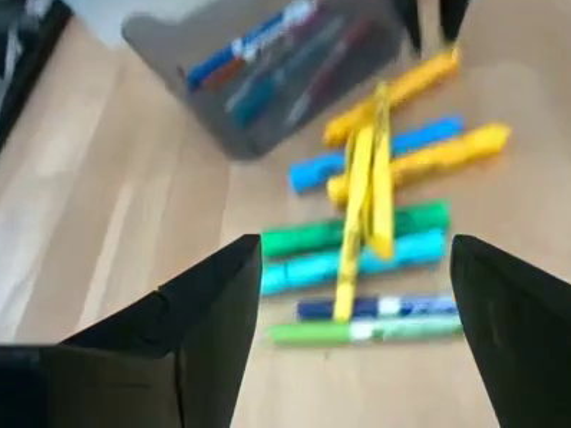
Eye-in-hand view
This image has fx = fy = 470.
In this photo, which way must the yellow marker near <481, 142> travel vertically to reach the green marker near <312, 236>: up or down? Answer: down
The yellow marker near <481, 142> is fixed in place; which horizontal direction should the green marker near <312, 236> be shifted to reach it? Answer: right
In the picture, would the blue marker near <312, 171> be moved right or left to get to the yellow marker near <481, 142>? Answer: right
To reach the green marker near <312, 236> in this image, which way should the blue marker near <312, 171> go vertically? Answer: down
